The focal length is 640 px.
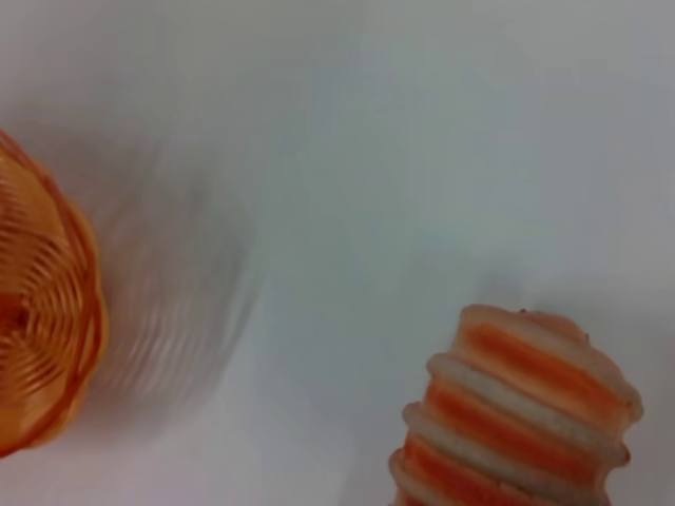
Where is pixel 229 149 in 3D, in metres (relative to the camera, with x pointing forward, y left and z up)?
(0.271, 0.049, 0.045)

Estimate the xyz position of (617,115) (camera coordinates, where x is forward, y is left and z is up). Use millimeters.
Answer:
(235, -100, 51)

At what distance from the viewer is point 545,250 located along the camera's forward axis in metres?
0.231

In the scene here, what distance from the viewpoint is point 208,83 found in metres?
0.281

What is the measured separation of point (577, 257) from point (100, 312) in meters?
0.172

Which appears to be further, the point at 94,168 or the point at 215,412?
the point at 94,168

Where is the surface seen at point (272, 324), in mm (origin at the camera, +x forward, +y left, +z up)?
(249, 28, -27)

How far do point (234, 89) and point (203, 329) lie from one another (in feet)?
0.342

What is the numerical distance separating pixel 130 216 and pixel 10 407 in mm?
88

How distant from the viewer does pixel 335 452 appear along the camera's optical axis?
9.13 inches

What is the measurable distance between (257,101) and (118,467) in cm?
15.8

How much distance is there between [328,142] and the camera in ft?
0.858

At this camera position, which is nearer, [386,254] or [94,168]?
[386,254]

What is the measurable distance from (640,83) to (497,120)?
0.171 ft

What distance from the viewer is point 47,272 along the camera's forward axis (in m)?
0.269

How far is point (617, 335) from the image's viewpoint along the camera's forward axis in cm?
21.9

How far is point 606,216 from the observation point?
0.749 ft

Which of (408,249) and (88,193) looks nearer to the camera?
(408,249)

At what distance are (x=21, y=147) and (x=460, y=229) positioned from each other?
0.668 ft

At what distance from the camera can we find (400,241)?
0.803 feet

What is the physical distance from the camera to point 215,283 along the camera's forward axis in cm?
25.9
